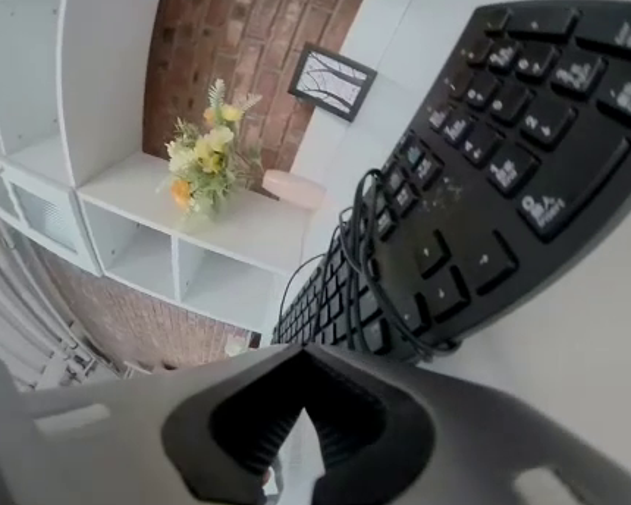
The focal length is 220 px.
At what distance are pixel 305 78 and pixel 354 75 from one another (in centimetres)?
9.5

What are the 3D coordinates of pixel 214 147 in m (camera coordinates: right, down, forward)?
(-0.157, -0.163, 0.306)

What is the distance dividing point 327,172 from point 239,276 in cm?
41.0

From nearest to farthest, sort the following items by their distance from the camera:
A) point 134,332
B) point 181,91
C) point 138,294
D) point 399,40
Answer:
point 399,40 → point 181,91 → point 138,294 → point 134,332

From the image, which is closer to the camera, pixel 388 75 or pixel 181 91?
pixel 388 75

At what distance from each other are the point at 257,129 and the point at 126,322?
1823 millimetres

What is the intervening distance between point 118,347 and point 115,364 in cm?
120.9

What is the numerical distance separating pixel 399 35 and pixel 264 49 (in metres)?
0.30

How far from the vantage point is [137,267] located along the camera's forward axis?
0.52 m

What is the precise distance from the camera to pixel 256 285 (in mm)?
667

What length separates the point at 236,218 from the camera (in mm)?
447

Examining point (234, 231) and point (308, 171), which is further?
point (308, 171)

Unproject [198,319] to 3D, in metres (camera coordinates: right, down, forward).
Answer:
(-0.687, 0.405, 1.207)

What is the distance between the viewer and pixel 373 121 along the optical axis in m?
0.30

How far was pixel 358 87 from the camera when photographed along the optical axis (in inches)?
13.65

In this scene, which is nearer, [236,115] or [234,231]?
[236,115]

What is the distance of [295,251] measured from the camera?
0.45 m

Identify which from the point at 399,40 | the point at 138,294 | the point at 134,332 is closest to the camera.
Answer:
the point at 399,40

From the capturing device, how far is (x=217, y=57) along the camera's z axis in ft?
1.25

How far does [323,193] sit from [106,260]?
0.59m

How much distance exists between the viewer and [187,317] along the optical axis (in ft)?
3.99

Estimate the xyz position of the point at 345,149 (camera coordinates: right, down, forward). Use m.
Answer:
(0.059, -0.196, 0.396)

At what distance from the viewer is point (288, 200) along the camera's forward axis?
42.4 centimetres
